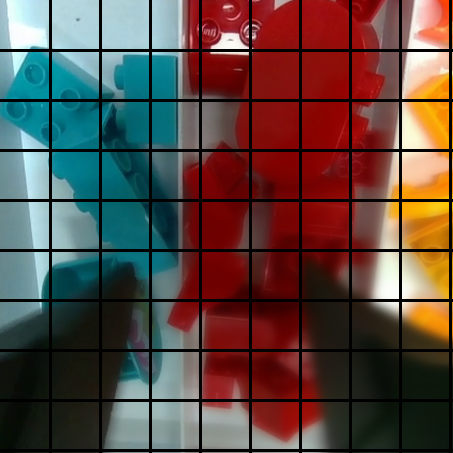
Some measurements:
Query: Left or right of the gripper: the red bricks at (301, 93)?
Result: right
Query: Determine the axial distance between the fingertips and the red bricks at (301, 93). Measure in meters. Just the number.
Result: 0.040
